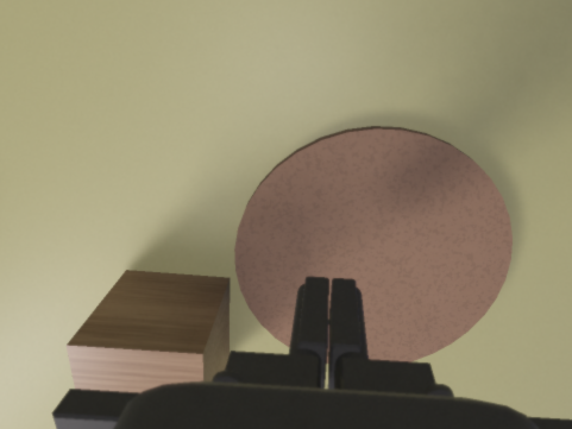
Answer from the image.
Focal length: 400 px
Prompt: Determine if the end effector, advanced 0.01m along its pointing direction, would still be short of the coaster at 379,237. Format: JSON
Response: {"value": true}

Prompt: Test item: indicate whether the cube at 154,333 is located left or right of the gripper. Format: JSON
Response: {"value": "left"}

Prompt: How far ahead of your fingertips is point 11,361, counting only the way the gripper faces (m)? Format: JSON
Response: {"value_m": 0.023}

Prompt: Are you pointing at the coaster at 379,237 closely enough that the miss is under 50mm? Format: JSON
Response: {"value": true}

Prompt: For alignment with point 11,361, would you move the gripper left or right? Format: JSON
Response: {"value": "left"}

